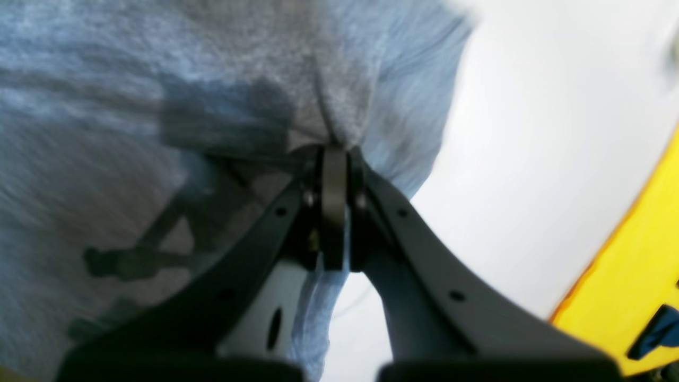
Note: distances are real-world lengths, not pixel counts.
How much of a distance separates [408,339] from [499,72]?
16.0 cm

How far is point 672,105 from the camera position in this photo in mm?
220

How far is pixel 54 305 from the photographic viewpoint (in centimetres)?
14.2

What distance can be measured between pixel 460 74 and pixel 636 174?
208 mm

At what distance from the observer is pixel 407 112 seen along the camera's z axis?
15.7 cm

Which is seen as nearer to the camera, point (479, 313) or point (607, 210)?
point (479, 313)

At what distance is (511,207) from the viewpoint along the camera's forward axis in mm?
216

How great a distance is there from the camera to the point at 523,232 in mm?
233

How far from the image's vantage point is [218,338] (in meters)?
0.05

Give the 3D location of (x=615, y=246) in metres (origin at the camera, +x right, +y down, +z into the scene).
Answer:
(0.269, 0.054, 0.281)

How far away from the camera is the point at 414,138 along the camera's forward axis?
0.16m

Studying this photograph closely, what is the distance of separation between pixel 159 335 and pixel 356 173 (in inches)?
2.68

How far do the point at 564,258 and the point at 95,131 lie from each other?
34.7 centimetres

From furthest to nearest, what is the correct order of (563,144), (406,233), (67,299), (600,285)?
(600,285)
(563,144)
(67,299)
(406,233)

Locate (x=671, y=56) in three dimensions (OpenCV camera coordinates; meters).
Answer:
(0.232, -0.095, 0.198)

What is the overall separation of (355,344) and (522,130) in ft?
0.65

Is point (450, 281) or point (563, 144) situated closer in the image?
point (450, 281)

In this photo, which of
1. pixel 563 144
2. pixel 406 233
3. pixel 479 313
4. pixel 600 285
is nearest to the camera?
pixel 479 313

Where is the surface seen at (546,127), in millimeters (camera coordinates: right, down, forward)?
(138, -43, 194)

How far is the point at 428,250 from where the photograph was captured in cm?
7.0

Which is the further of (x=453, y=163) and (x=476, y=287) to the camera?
(x=453, y=163)

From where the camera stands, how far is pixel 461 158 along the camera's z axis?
0.605 ft

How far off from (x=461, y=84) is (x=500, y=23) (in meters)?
0.04
